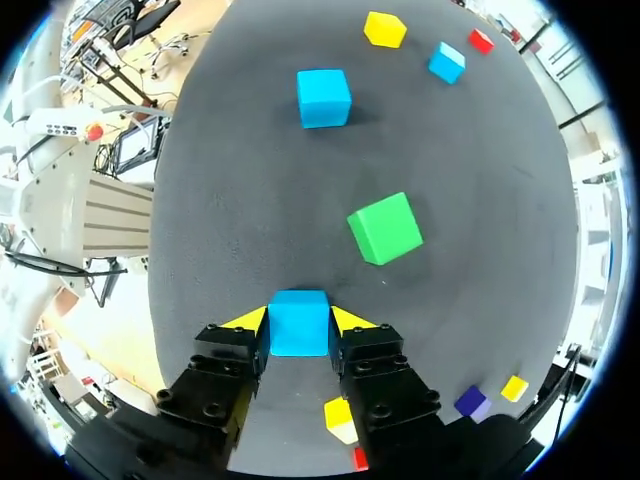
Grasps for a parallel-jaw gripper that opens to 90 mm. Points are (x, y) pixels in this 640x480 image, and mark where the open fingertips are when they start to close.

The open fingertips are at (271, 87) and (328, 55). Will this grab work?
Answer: No

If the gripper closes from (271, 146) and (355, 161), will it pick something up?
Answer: No

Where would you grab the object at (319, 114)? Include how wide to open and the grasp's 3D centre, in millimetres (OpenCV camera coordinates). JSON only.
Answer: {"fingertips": [[283, 109], [358, 103]], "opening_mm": 53, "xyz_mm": [10, -88, 126]}

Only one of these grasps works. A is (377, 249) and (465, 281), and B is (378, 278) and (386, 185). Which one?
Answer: B

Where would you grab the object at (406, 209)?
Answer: [[314, 212], [430, 240]]

